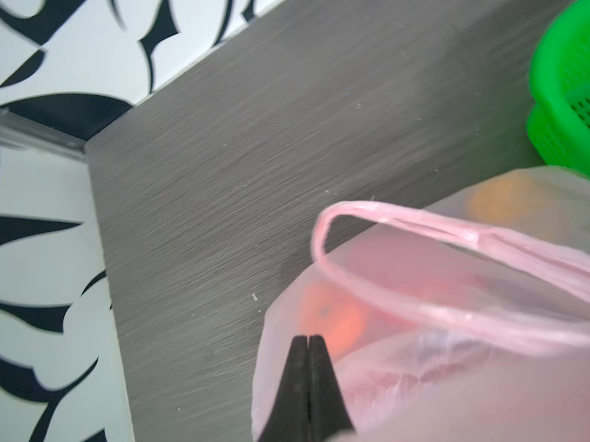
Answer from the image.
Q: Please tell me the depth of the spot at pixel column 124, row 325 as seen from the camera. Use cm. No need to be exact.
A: ~40 centimeters.
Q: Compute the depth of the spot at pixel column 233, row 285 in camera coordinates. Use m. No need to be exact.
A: ~0.35 meters.
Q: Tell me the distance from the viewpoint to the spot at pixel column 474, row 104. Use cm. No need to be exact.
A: ~27 centimeters.
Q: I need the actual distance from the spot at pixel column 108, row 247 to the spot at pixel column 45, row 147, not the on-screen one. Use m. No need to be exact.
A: ~0.23 meters.
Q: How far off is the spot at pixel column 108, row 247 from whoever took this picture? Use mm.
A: ~435 millimeters.
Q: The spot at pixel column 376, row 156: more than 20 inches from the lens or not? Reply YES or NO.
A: NO.
